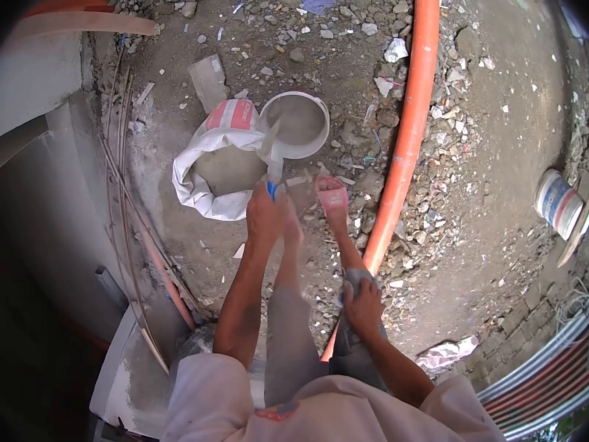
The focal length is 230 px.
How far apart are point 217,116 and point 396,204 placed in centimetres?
64.7

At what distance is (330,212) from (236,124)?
0.44 metres

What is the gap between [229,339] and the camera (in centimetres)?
31.6

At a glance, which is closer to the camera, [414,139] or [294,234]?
[414,139]

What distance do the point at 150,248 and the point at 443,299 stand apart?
1.86 m

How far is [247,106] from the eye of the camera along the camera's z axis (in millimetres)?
607

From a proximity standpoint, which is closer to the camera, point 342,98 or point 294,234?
point 342,98

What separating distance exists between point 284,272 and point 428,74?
2.542ft

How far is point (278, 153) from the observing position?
53.6cm

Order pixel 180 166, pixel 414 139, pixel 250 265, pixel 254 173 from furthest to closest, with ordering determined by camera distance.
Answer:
pixel 254 173
pixel 414 139
pixel 180 166
pixel 250 265

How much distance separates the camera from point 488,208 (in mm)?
828

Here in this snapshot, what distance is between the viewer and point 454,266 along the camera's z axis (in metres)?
1.08

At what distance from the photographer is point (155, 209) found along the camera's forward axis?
0.85 m

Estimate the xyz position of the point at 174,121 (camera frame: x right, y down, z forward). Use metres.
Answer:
(-0.423, -0.353, 0.667)

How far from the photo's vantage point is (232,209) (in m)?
0.65

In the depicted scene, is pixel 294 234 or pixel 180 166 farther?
pixel 294 234

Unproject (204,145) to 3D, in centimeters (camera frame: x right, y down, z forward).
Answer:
(-21.2, -17.7, 48.4)

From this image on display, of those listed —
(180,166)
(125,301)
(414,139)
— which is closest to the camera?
(180,166)

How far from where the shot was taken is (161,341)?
3.141 feet

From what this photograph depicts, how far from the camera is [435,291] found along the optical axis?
1.22 m

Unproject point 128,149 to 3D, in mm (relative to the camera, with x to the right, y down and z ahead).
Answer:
(-663, -287, 698)

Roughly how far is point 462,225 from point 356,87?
0.84 metres

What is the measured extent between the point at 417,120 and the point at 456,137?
0.29 m
